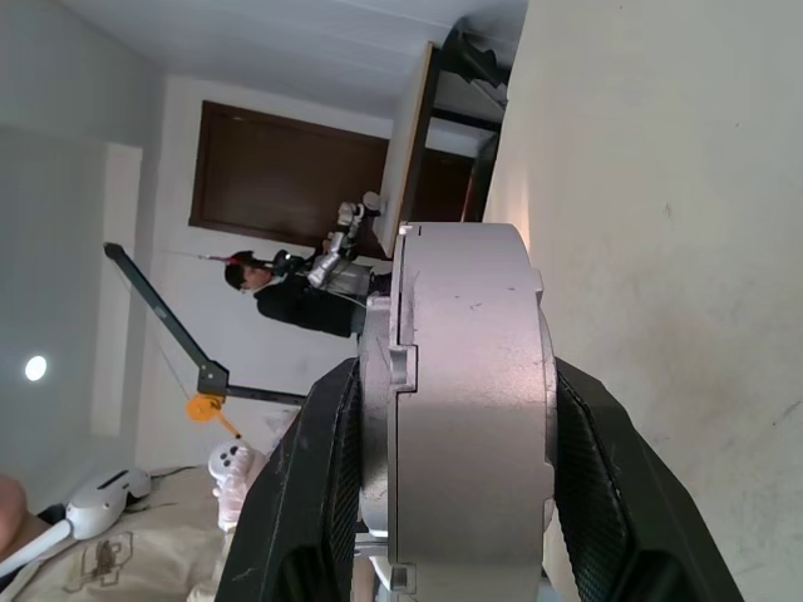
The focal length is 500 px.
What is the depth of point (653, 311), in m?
0.272
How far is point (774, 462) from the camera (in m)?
0.189
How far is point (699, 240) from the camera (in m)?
0.245
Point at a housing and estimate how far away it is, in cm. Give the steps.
Location: (472, 414)
Endpoints: (389, 411), (555, 411)
Apparent size = 555 - 389 = 166 px
Real size ~ 2.6 cm
Distance = focal length * real size / apparent size = 500 * 2.6 / 166 = 7.8 cm
